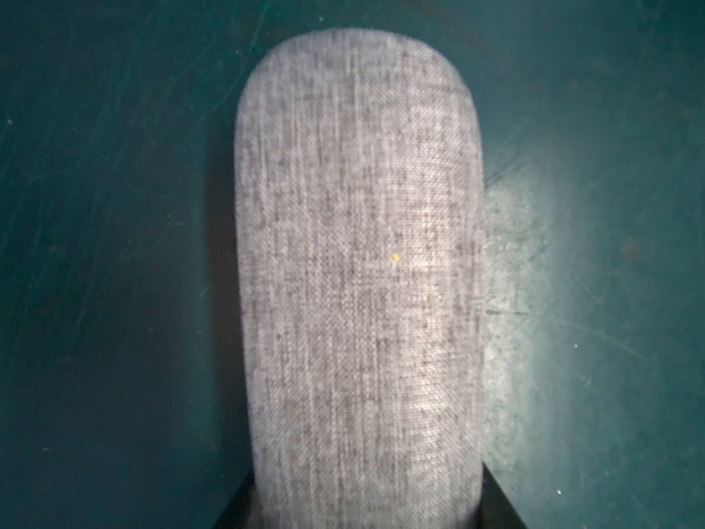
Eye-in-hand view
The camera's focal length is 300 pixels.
**Question:** Give me the range from the camera to the spot at [68, 17]. [cm] A rough figure will do.
**Answer:** 10 cm

**Question:** Please report the distance between the lens and the spot at [209, 38]. [cm] A rough figure will do.
**Answer:** 10 cm

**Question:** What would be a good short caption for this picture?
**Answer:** Grey fabric-covered object on a green surface

**Question:** Determine whether the spot at [315, 132] or the spot at [615, 485] is closer to the camera.
**Answer:** the spot at [315, 132]

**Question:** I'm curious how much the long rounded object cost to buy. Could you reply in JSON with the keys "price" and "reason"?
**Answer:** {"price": null, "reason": "The photo doesn't show what it cost, so I can't tell."}

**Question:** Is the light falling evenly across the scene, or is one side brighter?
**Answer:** Uneven, brighter on the right

**Question:** Estimate the distance between the camera and the case at [359, 274]. [cm] A rough figure will do.
**Answer:** 6 cm

